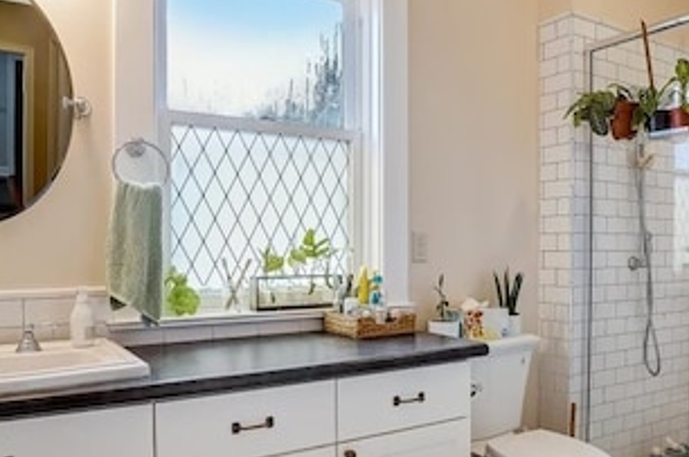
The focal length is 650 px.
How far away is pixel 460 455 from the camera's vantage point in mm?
2034

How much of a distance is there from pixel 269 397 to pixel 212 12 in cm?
139

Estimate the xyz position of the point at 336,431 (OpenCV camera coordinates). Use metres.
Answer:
(-0.02, 0.57, 1.81)

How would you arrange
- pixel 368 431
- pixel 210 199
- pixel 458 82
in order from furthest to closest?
1. pixel 458 82
2. pixel 210 199
3. pixel 368 431

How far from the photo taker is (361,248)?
2591 millimetres

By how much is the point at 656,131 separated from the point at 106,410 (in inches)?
91.0

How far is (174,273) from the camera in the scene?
7.26 ft

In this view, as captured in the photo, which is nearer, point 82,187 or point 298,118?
point 82,187

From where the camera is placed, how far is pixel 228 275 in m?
2.35

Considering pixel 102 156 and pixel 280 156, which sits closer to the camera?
pixel 102 156

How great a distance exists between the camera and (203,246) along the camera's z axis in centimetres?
232

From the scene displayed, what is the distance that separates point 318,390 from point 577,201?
64.5 inches

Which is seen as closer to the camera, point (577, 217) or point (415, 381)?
point (415, 381)

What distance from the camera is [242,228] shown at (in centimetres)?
240

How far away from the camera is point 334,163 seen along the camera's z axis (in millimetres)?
2587

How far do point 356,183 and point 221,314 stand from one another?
744 mm

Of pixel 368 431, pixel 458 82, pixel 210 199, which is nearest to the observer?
pixel 368 431

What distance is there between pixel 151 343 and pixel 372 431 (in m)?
0.76

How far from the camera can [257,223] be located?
95.6 inches

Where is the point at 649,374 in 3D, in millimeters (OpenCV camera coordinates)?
(1533, 736, 3081)

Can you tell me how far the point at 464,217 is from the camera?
9.06ft

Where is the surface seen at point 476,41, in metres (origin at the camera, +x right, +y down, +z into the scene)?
(0.58, -0.80, 2.83)

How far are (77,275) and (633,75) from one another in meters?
2.53
